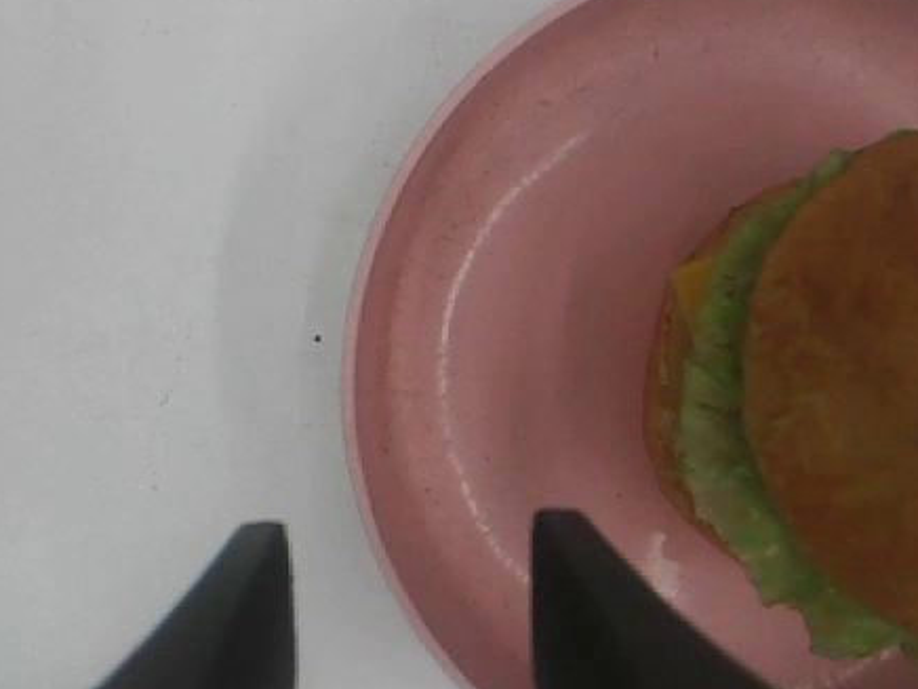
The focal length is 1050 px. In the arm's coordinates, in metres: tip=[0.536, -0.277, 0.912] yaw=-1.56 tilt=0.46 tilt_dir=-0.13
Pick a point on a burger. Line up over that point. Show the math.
Burger: at (910, 380)
Spot straight below the gripper: (336, 497)
Gap right in the image: about 0.097 m
Gap up in the image: about 0.027 m
Image right, in the arm's axes = (cos(yaw), sin(yaw)) = (cos(-1.56), sin(-1.56)) = (0.011, -1.000)
Image up, in the arm's axes = (-sin(yaw), cos(yaw)) = (1.000, 0.011)
Move = gap right * image right + gap up * image up = 0.097 * (0.011, -1.000) + 0.027 * (1.000, 0.011) = (0.028, -0.097) m
Goal = tip + move = (0.536, -0.277) + (0.028, -0.097) = (0.564, -0.374) m
Distance to move = sqrt(0.028^2 + (-0.097)^2) = 0.101 m
Lined up before the move (within 0.02 m)? 0.101 >= 0.02, so no
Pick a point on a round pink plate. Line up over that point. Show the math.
Round pink plate: at (519, 270)
Spot straight below the gripper: (336, 497)
Gap right in the image: about 0.046 m
Gap up in the image: about 0.057 m
Image right, in the arm's axes = (cos(yaw), sin(yaw)) = (cos(-1.56), sin(-1.56)) = (0.011, -1.000)
Image up, in the arm's axes = (-sin(yaw), cos(yaw)) = (1.000, 0.011)
Move = gap right * image right + gap up * image up = 0.046 * (0.011, -1.000) + 0.057 * (1.000, 0.011) = (0.058, -0.045) m
Goal = tip + move = (0.536, -0.277) + (0.058, -0.045) = (0.594, -0.322) m
Distance to move = sqrt(0.058^2 + (-0.045)^2) = 0.073 m
Lined up before the move (within 0.02 m)? 0.073 >= 0.02, so no
